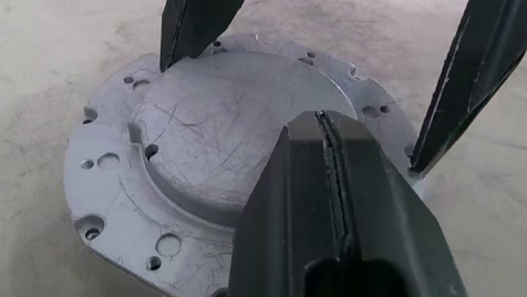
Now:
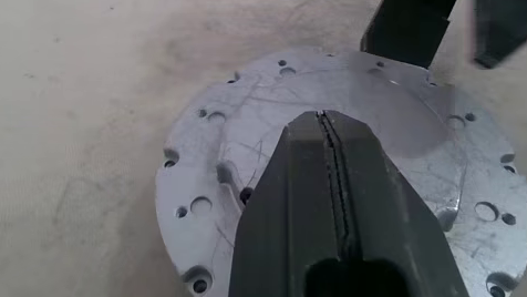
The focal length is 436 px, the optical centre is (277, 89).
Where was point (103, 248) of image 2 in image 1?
[15, 207]
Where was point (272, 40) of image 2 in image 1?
hidden
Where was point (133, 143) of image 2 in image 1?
[65, 112]
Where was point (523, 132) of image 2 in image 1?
hidden
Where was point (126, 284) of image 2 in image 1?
[32, 242]
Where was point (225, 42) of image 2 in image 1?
hidden
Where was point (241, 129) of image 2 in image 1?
[159, 96]
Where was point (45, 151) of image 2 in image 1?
out of view
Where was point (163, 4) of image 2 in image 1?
out of view
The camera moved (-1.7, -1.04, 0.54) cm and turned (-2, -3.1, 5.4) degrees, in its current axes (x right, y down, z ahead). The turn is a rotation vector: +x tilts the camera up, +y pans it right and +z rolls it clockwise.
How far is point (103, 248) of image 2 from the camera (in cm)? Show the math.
Same point in image 1: (15, 207)
Lens distortion: too large to triangulate
Depth by eye ≈ 13.4 cm
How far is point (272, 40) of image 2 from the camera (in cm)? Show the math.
Same point in image 1: hidden, so can't triangulate
Depth by eye ≈ 21.3 cm
